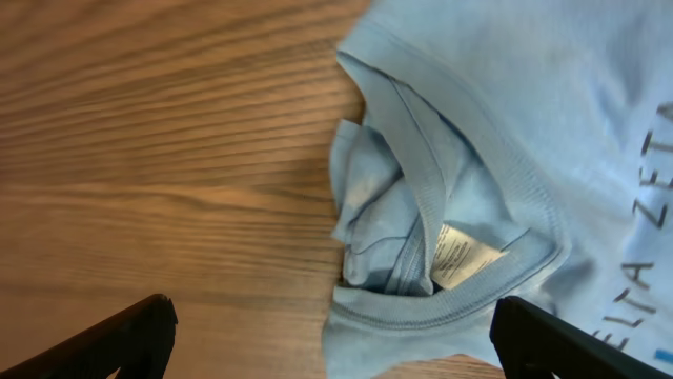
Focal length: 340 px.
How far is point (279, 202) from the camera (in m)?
0.217
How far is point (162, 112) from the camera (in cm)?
21.9
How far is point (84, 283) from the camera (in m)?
0.246
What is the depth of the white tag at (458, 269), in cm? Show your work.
Real size: about 3.4 cm
Endpoints: (449, 289), (474, 239)
Size in the image = sqrt((474 - 449)^2 + (289 - 239)^2) = 56 px
Depth = focal length * real size / size in the image = 340 * 3.4 / 56 = 20.6 cm
